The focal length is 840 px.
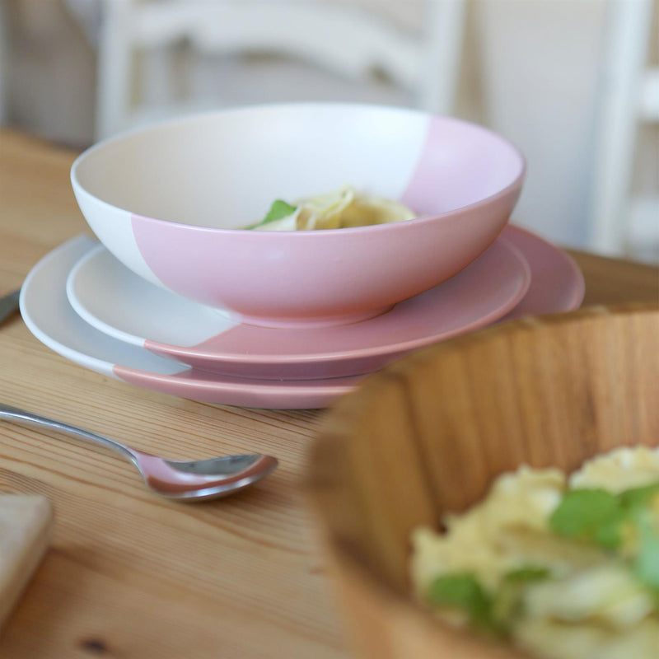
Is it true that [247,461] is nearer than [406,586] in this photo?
No

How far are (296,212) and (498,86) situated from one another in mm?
1341

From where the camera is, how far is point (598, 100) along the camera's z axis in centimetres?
162

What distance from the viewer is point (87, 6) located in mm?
2129

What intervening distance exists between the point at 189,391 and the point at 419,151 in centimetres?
37

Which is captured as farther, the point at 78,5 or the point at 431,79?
the point at 78,5

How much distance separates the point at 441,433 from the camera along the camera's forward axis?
12.9 inches

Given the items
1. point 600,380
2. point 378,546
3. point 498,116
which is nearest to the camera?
point 378,546

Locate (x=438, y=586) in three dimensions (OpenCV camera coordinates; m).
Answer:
(0.03, 0.08, 0.26)

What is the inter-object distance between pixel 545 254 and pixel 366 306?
8.7 inches

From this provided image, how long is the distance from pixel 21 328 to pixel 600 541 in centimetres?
50

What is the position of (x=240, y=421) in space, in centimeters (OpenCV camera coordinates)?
(-6, 6, 53)

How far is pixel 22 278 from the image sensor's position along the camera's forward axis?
2.44 ft

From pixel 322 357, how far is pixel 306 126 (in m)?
0.37

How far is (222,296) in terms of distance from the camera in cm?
54

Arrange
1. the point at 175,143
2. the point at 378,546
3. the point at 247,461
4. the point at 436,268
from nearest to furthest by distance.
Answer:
1. the point at 378,546
2. the point at 247,461
3. the point at 436,268
4. the point at 175,143

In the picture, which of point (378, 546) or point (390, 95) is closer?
point (378, 546)

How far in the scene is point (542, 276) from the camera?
0.66m

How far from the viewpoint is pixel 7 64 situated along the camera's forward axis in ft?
7.82

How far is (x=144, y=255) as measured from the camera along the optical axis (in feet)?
1.76

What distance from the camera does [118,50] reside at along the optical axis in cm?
167

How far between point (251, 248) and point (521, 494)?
24cm

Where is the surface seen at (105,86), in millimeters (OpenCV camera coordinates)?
(-461, -500, 1727)
